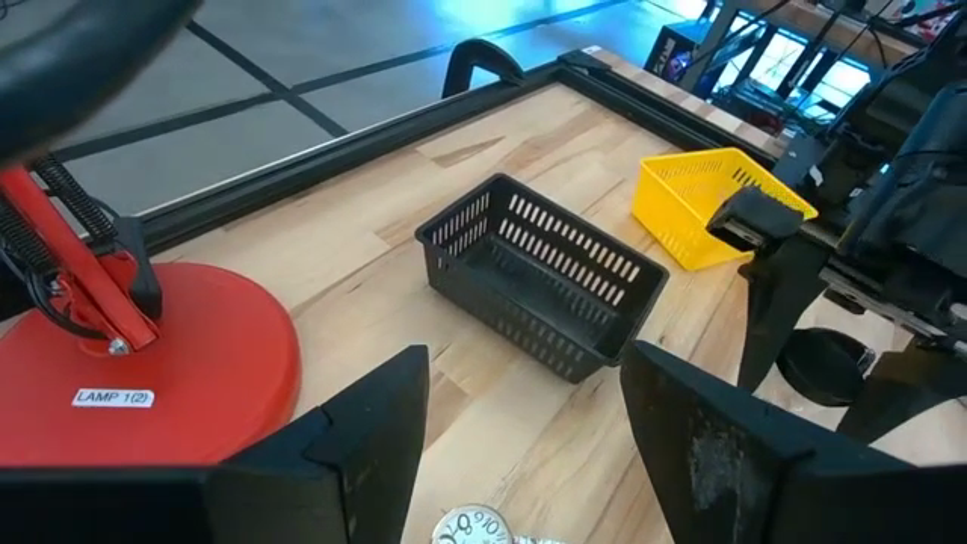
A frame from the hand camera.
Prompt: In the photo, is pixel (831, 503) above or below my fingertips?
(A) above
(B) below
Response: (B) below

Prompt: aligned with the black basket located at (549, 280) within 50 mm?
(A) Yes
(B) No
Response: (B) No

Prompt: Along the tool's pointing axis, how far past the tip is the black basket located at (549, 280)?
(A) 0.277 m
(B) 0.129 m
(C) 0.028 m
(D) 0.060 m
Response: (A) 0.277 m

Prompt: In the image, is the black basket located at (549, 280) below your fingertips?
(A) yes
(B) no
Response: (B) no

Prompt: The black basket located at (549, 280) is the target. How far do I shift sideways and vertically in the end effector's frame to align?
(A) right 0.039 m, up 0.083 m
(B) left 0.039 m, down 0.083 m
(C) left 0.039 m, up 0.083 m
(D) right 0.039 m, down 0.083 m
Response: (D) right 0.039 m, down 0.083 m

